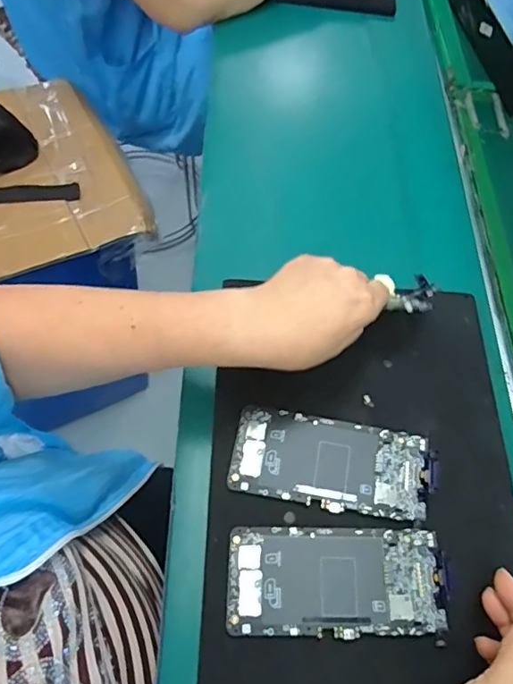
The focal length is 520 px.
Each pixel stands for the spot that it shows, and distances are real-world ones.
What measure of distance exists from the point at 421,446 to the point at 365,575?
114mm

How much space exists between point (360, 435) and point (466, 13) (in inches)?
23.76

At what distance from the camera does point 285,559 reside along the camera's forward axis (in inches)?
15.10

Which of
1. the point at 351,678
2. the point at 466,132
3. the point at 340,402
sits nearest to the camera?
the point at 351,678

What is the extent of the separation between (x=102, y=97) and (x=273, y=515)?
833 mm

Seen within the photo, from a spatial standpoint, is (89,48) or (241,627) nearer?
(241,627)

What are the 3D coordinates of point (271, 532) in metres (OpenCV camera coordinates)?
(0.012, 0.145, 0.393)

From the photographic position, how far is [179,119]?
3.236ft

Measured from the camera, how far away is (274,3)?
2.423 feet

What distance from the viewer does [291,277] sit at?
15.24 inches

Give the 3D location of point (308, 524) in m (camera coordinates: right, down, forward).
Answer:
(0.041, 0.141, 0.396)

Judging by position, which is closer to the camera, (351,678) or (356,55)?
(351,678)

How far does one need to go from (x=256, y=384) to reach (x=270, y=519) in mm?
113

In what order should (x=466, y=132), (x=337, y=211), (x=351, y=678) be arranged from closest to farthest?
(x=351, y=678), (x=466, y=132), (x=337, y=211)

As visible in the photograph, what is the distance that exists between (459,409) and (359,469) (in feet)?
0.363

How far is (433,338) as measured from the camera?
1.560 ft

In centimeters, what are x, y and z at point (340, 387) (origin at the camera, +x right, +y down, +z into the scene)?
(7.4, 4.1, 45.5)

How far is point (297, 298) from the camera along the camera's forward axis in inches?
14.76

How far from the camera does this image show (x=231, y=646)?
355 millimetres

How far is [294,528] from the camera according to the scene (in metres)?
0.394

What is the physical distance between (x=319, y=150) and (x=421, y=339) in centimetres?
41.5

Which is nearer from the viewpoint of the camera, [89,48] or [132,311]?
[132,311]

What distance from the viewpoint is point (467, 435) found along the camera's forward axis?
0.445 m
